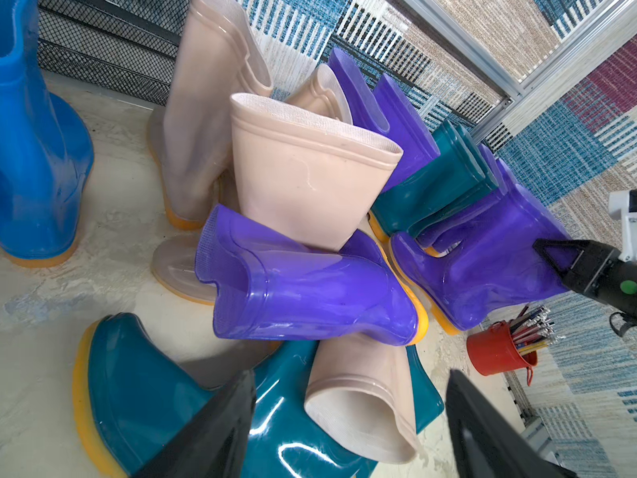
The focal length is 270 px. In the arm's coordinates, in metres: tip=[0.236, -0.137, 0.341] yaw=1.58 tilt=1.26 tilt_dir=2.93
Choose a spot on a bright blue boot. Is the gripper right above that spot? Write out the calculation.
Bright blue boot: at (36, 142)
Where the gripper would land: (194, 452)
Error right in the picture ~ -0.187 m
Error up in the picture ~ 0.142 m
Picture right, in the arm's axes = (cos(yaw), sin(yaw)) = (cos(1.58), sin(1.58)) = (-0.009, 1.000)
Picture up, in the arm's axes = (-sin(yaw), cos(yaw)) = (-1.000, -0.009)
Move = error right * picture right + error up * picture up = -0.187 * (-0.009, 1.000) + 0.142 * (-1.000, -0.009) = (-0.140, -0.188) m
New position = tip + move = (0.236, -0.137) + (-0.140, -0.188) = (0.096, -0.325) m
Distance to move = sqrt((-0.140)**2 + (-0.188)**2) = 0.234 m
Lined up (within 0.02 m)? 0.234 >= 0.02, so no
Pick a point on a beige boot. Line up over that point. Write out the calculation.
Beige boot: at (371, 382)
Where the gripper would land: (194, 452)
Error right in the picture ~ 0.131 m
Error up in the picture ~ 0.051 m
Picture right, in the arm's axes = (cos(yaw), sin(yaw)) = (cos(1.58), sin(1.58)) = (-0.009, 1.000)
Picture up, in the arm's axes = (-sin(yaw), cos(yaw)) = (-1.000, -0.009)
Move = error right * picture right + error up * picture up = 0.131 * (-0.009, 1.000) + 0.051 * (-1.000, -0.009) = (-0.052, 0.131) m
New position = tip + move = (0.236, -0.137) + (-0.052, 0.131) = (0.184, -0.006) m
Distance to move = sqrt((-0.052)**2 + 0.131**2) = 0.141 m
Lined up before the move (within 0.02 m)? 0.141 >= 0.02, so no
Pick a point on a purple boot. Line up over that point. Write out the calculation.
Purple boot: at (493, 273)
Where the gripper would land: (194, 452)
Error right in the picture ~ 0.367 m
Error up in the picture ~ 0.234 m
Picture right, in the arm's axes = (cos(yaw), sin(yaw)) = (cos(1.58), sin(1.58)) = (-0.009, 1.000)
Picture up, in the arm's axes = (-sin(yaw), cos(yaw)) = (-1.000, -0.009)
Move = error right * picture right + error up * picture up = 0.367 * (-0.009, 1.000) + 0.234 * (-1.000, -0.009) = (-0.237, 0.365) m
New position = tip + move = (0.236, -0.137) + (-0.237, 0.365) = (-0.001, 0.228) m
Distance to move = sqrt((-0.237)**2 + 0.365**2) = 0.435 m
Lined up before the move (within 0.02 m)? 0.435 >= 0.02, so no
